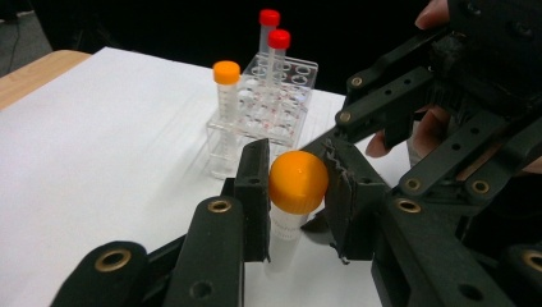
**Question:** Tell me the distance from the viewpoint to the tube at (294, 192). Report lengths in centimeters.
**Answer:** approximately 8.6 cm

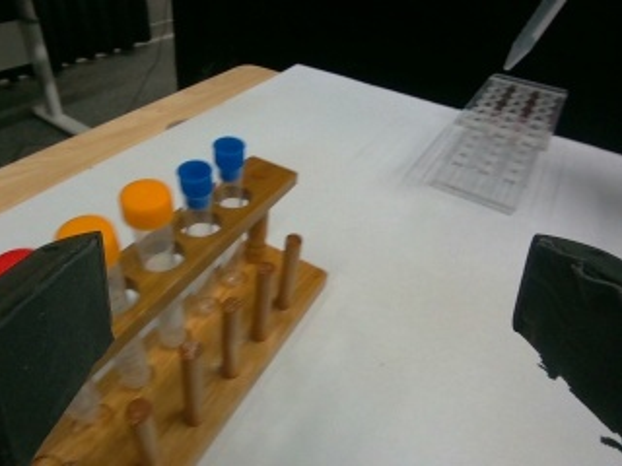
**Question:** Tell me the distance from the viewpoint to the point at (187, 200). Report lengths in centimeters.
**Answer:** approximately 19.1 cm

